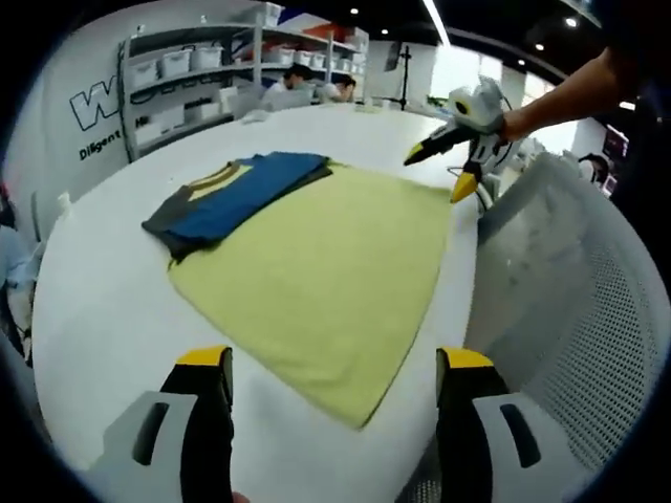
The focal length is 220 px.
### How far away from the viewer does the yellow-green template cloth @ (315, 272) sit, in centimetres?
Estimated at 20.9 cm.

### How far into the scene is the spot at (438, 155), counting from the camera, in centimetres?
The spot at (438, 155) sits about 55.5 cm away.

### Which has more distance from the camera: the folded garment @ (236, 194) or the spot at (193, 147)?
The spot at (193, 147) is more distant.

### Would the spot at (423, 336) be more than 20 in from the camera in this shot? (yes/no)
No

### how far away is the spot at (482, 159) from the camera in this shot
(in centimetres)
24.3 cm from the camera.

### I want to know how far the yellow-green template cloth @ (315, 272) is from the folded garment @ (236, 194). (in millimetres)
Looks like 198 mm.

